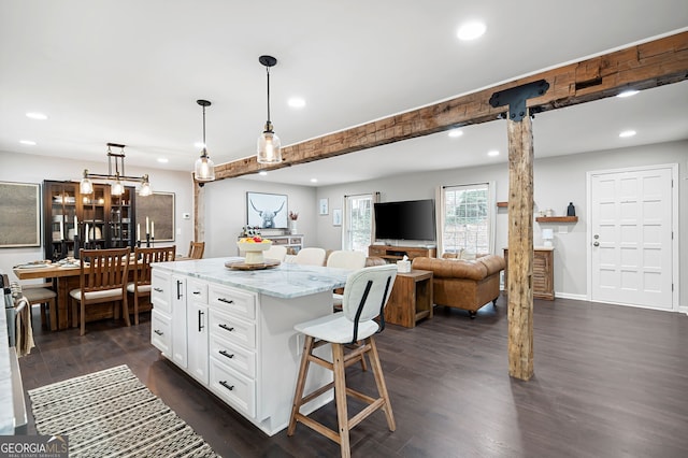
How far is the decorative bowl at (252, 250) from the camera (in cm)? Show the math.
Endpoints: (237, 244), (271, 244)
True size ≈ 28.9 cm
Size in pixels = 271 − 237 = 34 px
Focal length ≈ 330 px
Distance from the camera = focal length × true size / size in pixels = 330 × 28.9 / 34 = 280.5 cm
